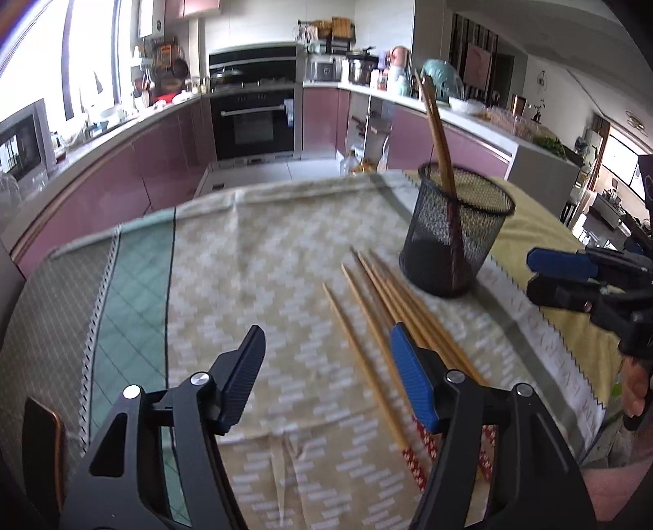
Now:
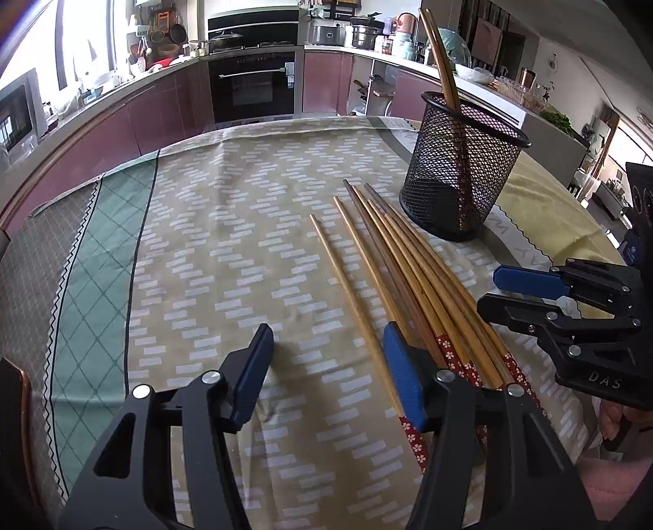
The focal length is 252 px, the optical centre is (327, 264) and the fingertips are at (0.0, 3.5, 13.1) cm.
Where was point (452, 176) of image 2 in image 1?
[446, 235]
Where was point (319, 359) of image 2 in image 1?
[336, 409]
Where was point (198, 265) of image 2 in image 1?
[228, 331]
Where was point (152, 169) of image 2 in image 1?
[170, 229]
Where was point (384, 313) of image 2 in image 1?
[387, 369]
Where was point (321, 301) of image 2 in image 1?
[335, 362]
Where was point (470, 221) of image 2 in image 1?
[462, 281]
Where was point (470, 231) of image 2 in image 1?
[462, 287]
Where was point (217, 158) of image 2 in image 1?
[232, 222]
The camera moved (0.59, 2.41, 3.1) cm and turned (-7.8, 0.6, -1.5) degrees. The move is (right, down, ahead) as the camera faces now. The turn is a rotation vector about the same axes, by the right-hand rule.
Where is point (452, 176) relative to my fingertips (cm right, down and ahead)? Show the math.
Same point in image 1: (446, 235)
Lens distortion: too large to triangulate
Depth: about 14.9 cm
Right of the camera: about 8.5 cm
Down from the camera: about -6.0 cm
Offset = (right, down, depth) - fingertips = (8.5, -6.0, 14.9) - (0.0, 3.5, 13.1) = (8.5, -9.5, 1.8) cm
Between the fingers? no
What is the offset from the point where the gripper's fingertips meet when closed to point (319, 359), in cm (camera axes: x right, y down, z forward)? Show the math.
Same point in image 1: (336, 409)
Lens distortion: significant, but it mostly cancels in the depth
Corrected for the turn = (336, 409) rotated by (7.8, -0.6, 1.5) degrees = (330, 367)
Shift in x = 330 - 319 = 11 px
Pixels from centre = 330 - 327 = 3 px
Depth = (focal length * move right - pixels from centre * move ahead) / shift = (252 * 0.59 - 3 * 3.1) / 11 = (148.68 - 9.3) / 11 = 139.38 / 11 = 12.7 cm
Right of the camera: about -0.5 cm
Down from the camera: about 5.1 cm
Offset = (right, down, depth) - fingertips = (-0.5, 5.1, 12.7) - (0.0, 3.5, 13.1) = (-0.5, 1.6, -0.4) cm
Between the fingers? maybe
